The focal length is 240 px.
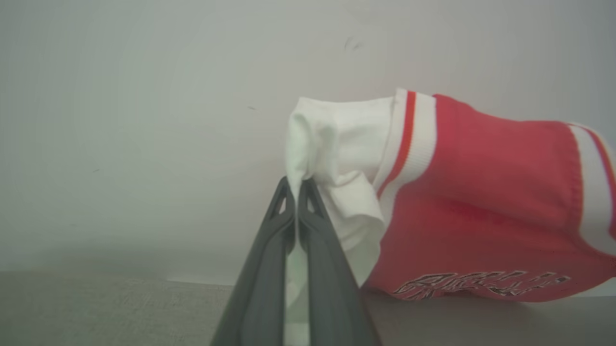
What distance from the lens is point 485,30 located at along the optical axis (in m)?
0.270

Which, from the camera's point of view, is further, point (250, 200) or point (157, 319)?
point (250, 200)

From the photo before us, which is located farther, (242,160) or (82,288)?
(242,160)

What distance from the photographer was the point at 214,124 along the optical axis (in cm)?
31.3

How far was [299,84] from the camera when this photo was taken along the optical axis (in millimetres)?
293

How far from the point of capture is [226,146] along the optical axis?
32.6 centimetres

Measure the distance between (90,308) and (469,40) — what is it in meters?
0.492

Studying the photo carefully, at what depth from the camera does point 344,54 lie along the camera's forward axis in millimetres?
279

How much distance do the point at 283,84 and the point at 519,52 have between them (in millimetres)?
299

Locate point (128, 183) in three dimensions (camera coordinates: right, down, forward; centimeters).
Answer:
(-25.4, 2.6, 33.1)

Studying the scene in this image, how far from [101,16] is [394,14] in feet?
1.099

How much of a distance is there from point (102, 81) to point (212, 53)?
149 millimetres

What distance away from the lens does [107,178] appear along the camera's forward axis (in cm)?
32.7

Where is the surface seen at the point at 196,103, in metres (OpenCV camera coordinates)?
(-0.141, -0.080, 0.300)

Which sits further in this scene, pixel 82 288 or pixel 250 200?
pixel 250 200

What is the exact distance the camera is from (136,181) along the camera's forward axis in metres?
0.336

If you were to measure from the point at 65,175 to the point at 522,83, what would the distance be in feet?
2.112

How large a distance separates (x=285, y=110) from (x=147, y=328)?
0.267 m

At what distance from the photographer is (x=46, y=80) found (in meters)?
0.285

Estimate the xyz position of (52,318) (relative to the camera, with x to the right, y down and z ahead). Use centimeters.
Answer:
(-22.3, 13.6, 18.9)

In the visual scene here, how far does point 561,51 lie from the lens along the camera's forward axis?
0.280 m
